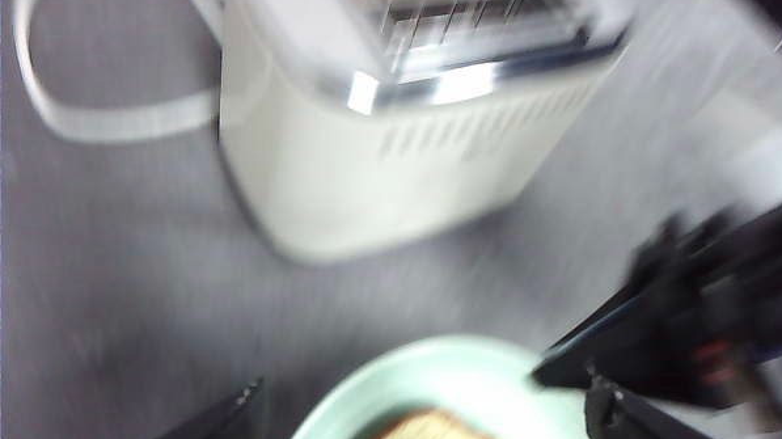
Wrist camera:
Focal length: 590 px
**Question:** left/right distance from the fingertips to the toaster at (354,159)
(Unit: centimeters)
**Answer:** left: 4.3 centimeters

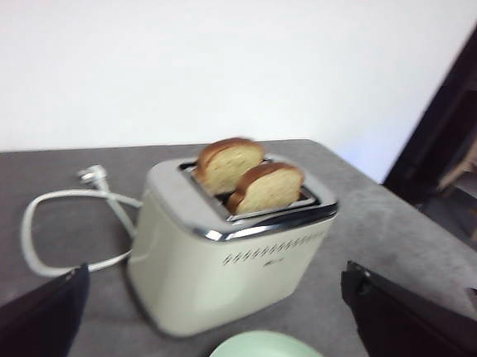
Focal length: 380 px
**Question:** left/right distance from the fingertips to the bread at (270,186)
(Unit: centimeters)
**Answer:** right: 6.1 centimeters

